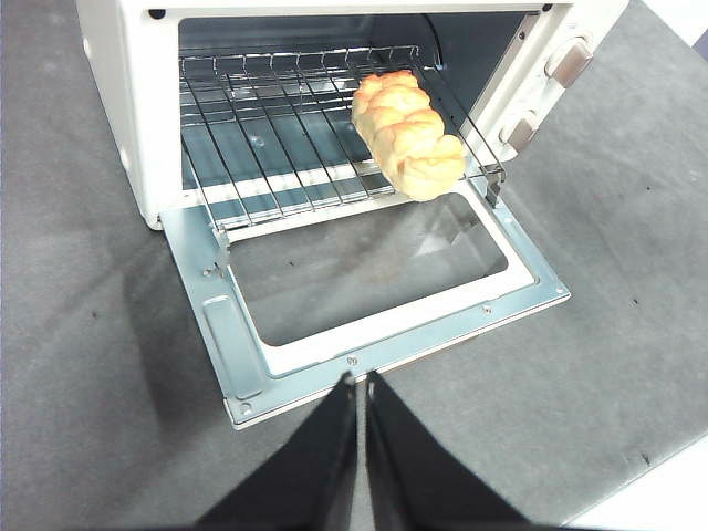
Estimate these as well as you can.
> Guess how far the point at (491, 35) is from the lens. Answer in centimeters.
about 39.6cm
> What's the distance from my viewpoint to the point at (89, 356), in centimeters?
about 32.7cm
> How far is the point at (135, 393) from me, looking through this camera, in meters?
about 0.323m
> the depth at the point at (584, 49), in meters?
about 0.389m
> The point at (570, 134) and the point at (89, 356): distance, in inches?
about 22.5in
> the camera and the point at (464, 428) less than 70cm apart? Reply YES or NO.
YES
